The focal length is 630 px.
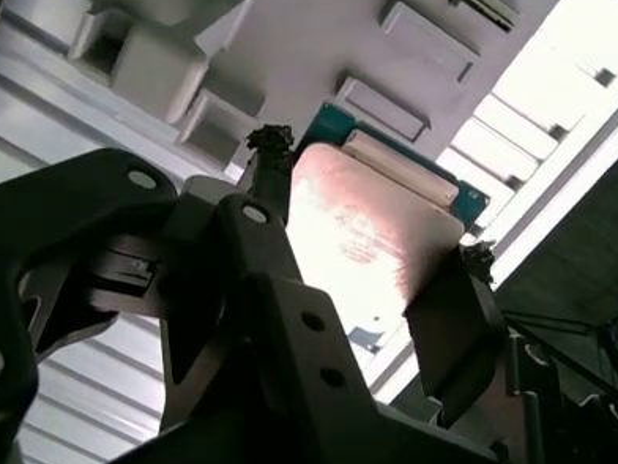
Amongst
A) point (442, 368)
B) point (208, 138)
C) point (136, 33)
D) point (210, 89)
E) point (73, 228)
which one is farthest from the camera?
point (208, 138)

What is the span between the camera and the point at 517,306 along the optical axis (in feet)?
4.648

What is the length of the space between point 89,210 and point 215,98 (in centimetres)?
25.8

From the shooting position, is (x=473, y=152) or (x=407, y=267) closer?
(x=407, y=267)

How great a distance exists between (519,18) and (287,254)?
0.958 feet

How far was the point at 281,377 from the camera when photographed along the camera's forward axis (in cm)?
7.5

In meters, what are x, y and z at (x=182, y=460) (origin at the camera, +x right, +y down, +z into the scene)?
(-0.014, 0.025, 0.067)

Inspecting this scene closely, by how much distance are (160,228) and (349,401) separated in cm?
4.7

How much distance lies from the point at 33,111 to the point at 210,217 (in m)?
0.337

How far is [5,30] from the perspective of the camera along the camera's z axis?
1.245 feet

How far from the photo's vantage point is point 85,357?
0.492m

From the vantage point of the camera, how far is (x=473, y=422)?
10.9 centimetres

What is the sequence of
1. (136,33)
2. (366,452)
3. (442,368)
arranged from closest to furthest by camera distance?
(366,452)
(442,368)
(136,33)

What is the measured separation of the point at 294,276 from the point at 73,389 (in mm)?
467

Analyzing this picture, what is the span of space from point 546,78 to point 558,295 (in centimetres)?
113.7

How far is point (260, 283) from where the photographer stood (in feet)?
0.294

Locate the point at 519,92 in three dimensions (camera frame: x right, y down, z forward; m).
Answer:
(0.125, -0.082, 0.372)

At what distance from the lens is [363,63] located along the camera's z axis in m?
0.365

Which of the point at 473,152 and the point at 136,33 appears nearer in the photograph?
the point at 136,33

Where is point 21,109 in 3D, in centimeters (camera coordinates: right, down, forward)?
(-18.2, -7.7, 40.2)

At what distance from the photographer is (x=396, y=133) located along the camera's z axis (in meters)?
0.371

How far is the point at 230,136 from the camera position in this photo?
391 millimetres

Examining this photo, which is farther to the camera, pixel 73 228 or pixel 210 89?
pixel 210 89
